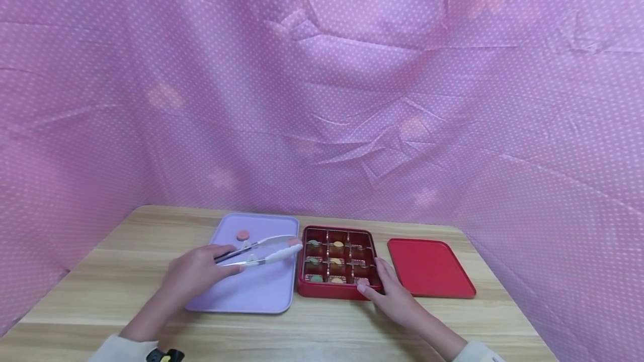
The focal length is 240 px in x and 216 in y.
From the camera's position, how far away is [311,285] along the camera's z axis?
1.680 ft

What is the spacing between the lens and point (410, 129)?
637 mm

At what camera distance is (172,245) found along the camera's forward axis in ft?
1.936

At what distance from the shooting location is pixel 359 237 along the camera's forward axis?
27.15 inches

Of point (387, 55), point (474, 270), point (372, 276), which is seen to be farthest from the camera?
point (474, 270)

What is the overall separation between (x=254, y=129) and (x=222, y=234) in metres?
0.317

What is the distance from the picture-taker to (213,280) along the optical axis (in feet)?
1.333

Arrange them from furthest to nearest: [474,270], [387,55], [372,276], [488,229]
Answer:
[488,229] → [474,270] → [372,276] → [387,55]

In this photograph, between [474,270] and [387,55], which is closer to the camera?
[387,55]

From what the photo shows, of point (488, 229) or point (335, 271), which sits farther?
point (488, 229)

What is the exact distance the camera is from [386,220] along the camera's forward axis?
31.22 inches

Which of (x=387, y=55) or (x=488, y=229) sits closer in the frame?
(x=387, y=55)

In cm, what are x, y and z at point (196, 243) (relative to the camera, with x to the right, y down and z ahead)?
(-32.9, 17.3, 60.9)

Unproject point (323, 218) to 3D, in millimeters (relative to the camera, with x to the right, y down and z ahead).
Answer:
(-8, 131, 768)

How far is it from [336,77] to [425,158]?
347mm

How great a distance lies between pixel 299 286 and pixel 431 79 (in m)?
0.609

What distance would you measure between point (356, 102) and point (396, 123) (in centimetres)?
12.9

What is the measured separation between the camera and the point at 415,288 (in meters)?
0.569

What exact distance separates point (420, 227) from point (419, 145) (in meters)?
0.314

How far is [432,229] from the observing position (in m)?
0.787

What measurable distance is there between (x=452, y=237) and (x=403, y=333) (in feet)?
1.277

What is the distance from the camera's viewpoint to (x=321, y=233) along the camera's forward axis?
0.676m

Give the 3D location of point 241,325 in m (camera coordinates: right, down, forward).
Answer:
(-0.160, 0.303, 0.458)
